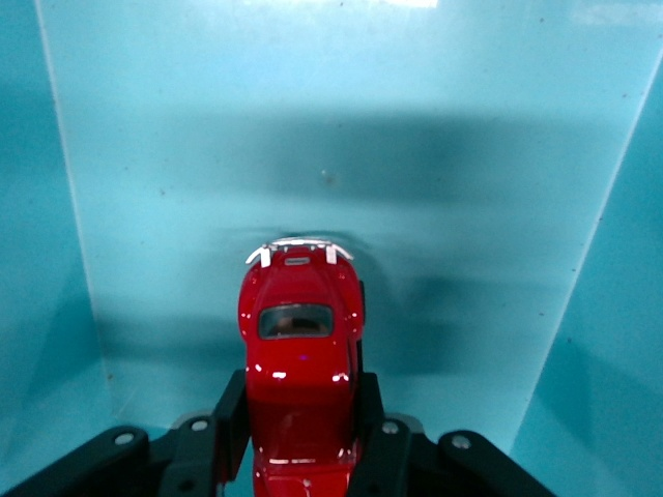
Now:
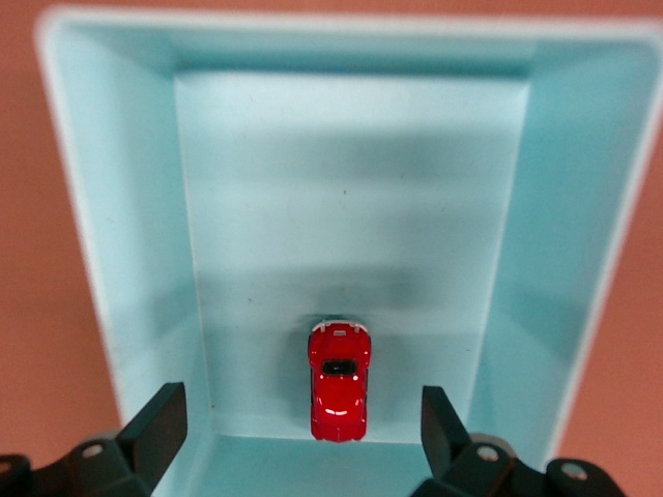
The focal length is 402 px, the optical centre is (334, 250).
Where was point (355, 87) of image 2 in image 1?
out of view
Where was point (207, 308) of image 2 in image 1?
[90, 203]
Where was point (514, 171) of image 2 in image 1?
out of view
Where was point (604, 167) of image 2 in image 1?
out of view
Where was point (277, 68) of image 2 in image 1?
out of view
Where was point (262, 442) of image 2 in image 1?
hidden
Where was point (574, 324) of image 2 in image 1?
out of view
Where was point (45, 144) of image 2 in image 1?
out of view
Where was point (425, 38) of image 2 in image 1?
out of view
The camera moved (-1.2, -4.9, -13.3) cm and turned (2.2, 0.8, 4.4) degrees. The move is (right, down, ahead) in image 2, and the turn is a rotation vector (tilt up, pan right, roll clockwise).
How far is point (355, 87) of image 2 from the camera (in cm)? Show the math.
Same point in image 1: out of view, so can't triangulate
Estimated depth ~ 24.3 cm
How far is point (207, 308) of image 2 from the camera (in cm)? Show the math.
Same point in image 1: (90, 203)
Lens distortion: small
With the camera's turn undone = (90, 203) rotated by (-2.2, -0.8, -4.4) degrees = (81, 237)
Parallax in x = 81 - 207 = -126 px
Pixels from centre = 81 - 334 = -253 px
Depth = (focal length * move right - pixels from centre * move ahead) / parallax = (402 * (-1.2) - (-253) * (-13.3)) / (-126) = (-482.4 - 3364.9) / (-126) = -3847.3 / (-126) = 30.5 cm
